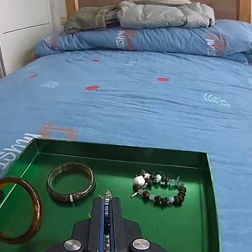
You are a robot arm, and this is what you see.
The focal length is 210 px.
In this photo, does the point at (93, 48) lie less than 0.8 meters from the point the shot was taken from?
No.
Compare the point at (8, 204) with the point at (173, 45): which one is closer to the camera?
The point at (8, 204).
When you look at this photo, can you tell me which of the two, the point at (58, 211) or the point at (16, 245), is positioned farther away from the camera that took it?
The point at (58, 211).
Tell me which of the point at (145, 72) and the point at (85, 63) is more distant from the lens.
The point at (85, 63).
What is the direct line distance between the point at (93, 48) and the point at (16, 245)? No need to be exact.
Approx. 1.31 meters.
